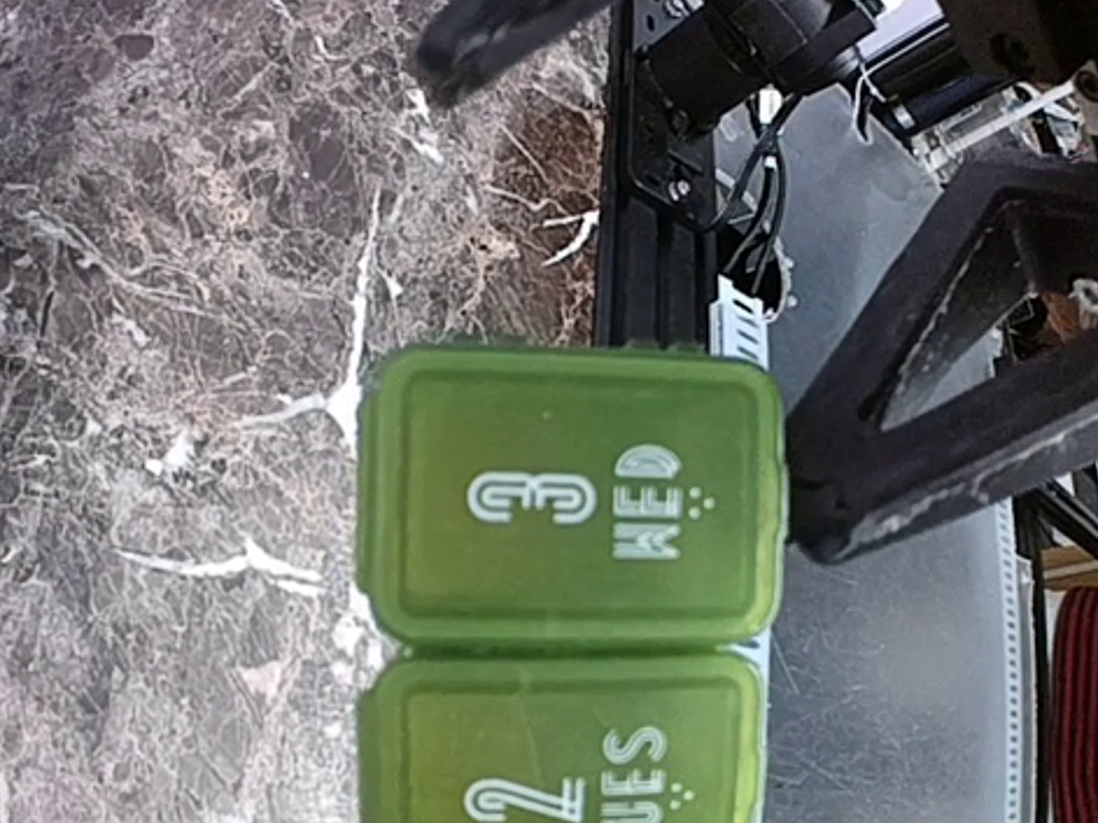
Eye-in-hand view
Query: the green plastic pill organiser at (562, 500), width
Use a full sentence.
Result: A grasp on the green plastic pill organiser at (562, 500) requires a jaw opening of about 2.8 centimetres.
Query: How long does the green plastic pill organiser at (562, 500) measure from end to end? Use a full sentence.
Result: A ruler laid along the green plastic pill organiser at (562, 500) would read about 4.1 centimetres.
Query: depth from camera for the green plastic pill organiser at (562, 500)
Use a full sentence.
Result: The green plastic pill organiser at (562, 500) appears at a camera distance of 7.4 centimetres.
